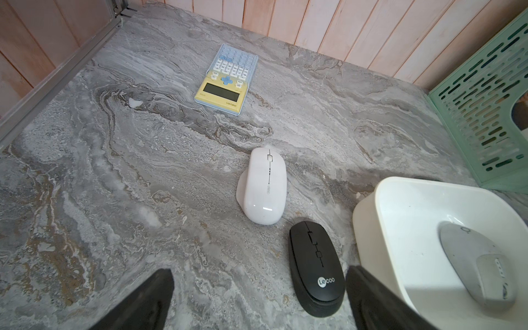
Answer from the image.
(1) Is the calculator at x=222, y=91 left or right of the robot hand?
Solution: left
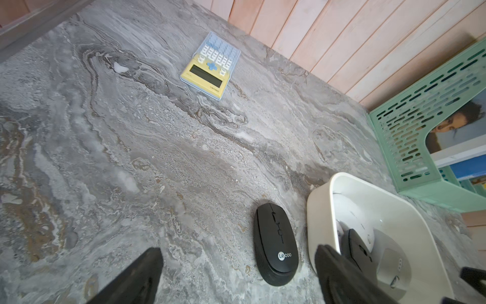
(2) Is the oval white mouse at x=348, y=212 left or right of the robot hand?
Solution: right
